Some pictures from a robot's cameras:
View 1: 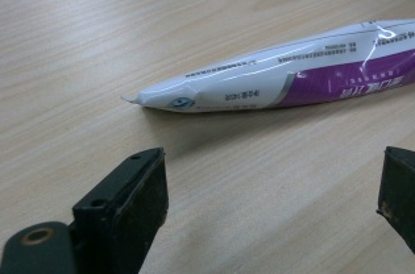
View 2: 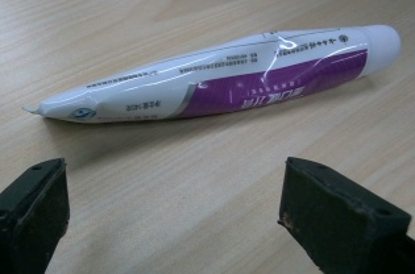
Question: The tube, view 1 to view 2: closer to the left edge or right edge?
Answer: left edge

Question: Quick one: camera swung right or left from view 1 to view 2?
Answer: right

